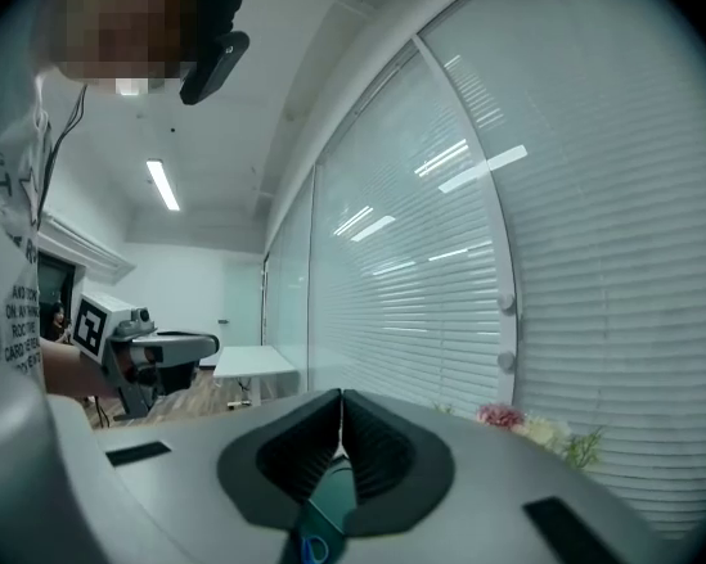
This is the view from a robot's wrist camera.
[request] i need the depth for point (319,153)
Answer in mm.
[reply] It's about 1336 millimetres away.
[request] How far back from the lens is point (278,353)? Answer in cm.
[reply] Approximately 184.6 centimetres.
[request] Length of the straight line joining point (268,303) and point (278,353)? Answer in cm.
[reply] They're about 127.3 centimetres apart.
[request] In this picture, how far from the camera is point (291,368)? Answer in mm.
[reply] 1354 millimetres, roughly.
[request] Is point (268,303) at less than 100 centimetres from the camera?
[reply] no
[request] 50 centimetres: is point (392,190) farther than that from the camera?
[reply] yes
